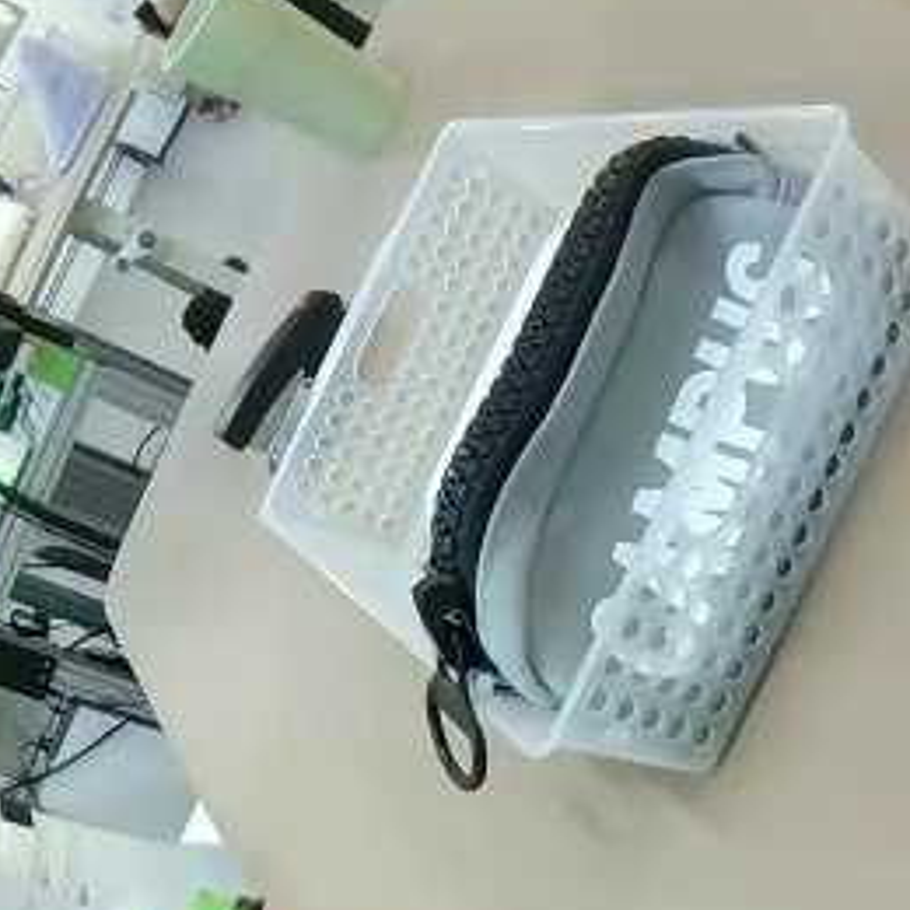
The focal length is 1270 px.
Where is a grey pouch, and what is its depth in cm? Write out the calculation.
Pixel: (540, 481)
Opposite edges: (477, 409), (642, 486)
Apparent size = sqrt((642 - 477)**2 + (486 - 409)**2) = 182 px
True size ~ 5.9 cm
Distance from the camera = focal length * true size / apparent size = 1270 * 5.9 / 182 = 41.2 cm
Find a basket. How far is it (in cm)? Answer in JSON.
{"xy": [813, 330], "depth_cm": 37.3}
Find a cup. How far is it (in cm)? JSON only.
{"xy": [246, 43], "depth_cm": 79.6}
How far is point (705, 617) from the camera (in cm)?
38.5
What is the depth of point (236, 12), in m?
0.783
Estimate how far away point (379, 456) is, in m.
0.611
